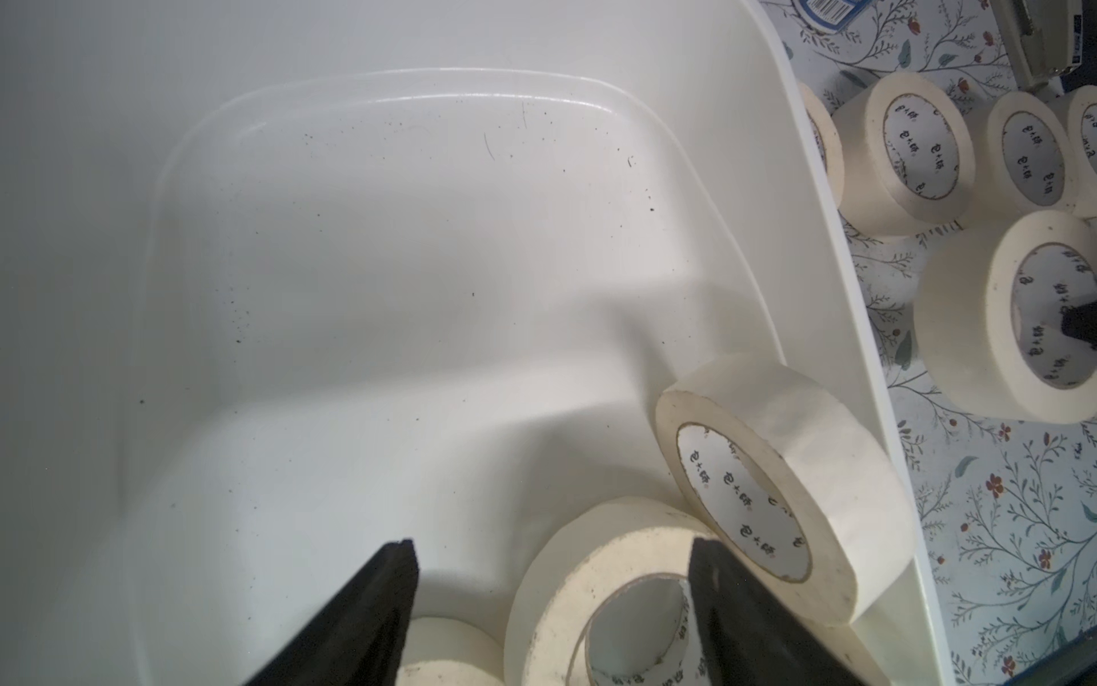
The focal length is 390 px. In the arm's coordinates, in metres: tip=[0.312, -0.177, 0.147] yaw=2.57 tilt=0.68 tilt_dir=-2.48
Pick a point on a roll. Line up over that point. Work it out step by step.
Roll: at (900, 127)
Where the gripper would land: (489, 477)
Gap right in the image ≈ 0.336 m
Gap up in the image ≈ 0.256 m
Image right, in the arm's axes = (cos(yaw), sin(yaw)) = (cos(2.57), sin(2.57)) = (-0.841, 0.541)
Image up, in the arm's axes = (-sin(yaw), cos(yaw)) = (-0.541, -0.841)
Move = gap right × image right + gap up × image up = 0.336 × (-0.841, 0.541) + 0.256 × (-0.541, -0.841) = (-0.421, -0.034) m
Goal = tip + move = (0.312, -0.177) + (-0.421, -0.034) = (-0.109, -0.211) m
Distance to move = √((-0.421)² + (-0.034)²) = 0.422 m
Lined up already (within 0.02 m)? 0.422 ≥ 0.02, so no
